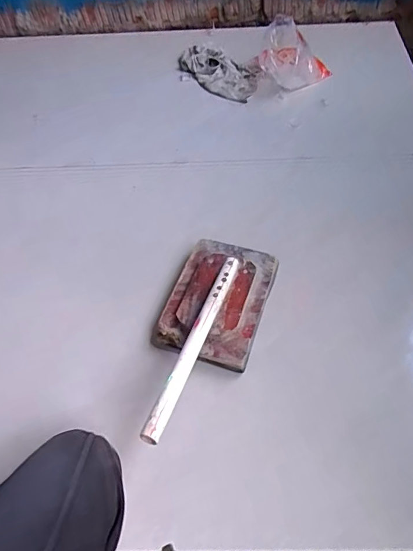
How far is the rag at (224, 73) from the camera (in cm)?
115.0
